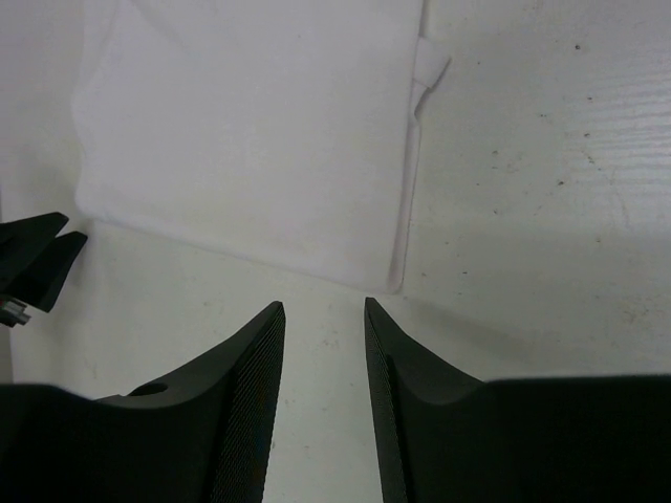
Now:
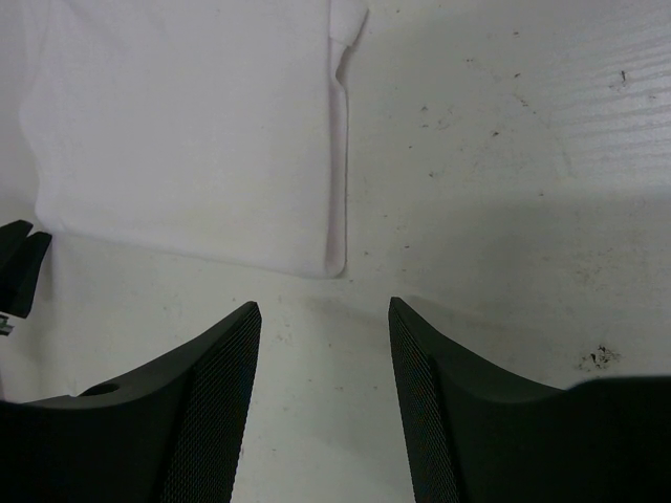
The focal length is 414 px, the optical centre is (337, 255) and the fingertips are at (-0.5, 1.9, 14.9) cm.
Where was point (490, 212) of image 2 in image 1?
[548, 250]
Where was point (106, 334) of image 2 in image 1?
[138, 325]
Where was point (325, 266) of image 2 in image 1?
[387, 283]
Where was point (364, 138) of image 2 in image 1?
[433, 171]
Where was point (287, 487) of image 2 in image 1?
[317, 483]
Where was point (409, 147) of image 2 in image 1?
[476, 184]
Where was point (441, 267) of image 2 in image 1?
[496, 295]
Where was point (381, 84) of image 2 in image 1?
[456, 125]
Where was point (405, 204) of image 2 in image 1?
[467, 235]
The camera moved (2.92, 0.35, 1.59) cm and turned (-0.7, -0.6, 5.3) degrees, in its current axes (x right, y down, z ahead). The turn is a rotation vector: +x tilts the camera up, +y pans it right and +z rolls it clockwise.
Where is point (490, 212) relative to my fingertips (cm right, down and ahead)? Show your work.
In image 1: (548, 250)
Lens distortion: small
With the camera's turn undone = (548, 250) rotated by (0.7, 0.6, -5.3) degrees = (552, 225)
Shift in x = 552 - 490 = 62 px
Pixels from centre = 552 - 337 = 215 px
Depth = (focal length * move right - pixels from centre * move ahead) / shift = (414 * 2.92 - 215 * 1.59) / 62 = (1208.88 - 341.85) / 62 = 867.03 / 62 = 14.0 cm
Right of the camera = (x - centre x) * depth / focal length = (490 - 337) * 14.0 / 414 = 5.2 cm
Down from the camera = (y - centre y) * depth / focal length = (212 - 255) * 14.0 / 414 = -1.5 cm
Offset = (right, down, depth) - fingertips = (5.2, -1.5, 14.0) - (-0.5, 1.9, 14.9) = (5.7, -3.4, -0.9) cm
Between the fingers? no
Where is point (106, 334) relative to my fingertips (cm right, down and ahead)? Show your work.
In image 1: (138, 325)
Lens distortion: small
With the camera's turn undone = (138, 325) rotated by (0.7, 0.6, -5.3) degrees = (151, 337)
Shift in x = 151 - 106 = 45 px
Pixels from centre = 151 - 337 = -186 px
Depth = (focal length * move right - pixels from centre * move ahead) / shift = (414 * 2.92 - (-186) * 1.59) / 45 = (1208.88 - (-295.74)) / 45 = 1504.62 / 45 = 33.4 cm
Right of the camera ≈ -18.9 cm
Down from the camera ≈ 6.5 cm
Offset = (right, down, depth) - fingertips = (-18.9, 6.5, 33.4) - (-0.5, 1.9, 14.9) = (-18.4, 4.6, 18.5) cm
Between the fingers? no
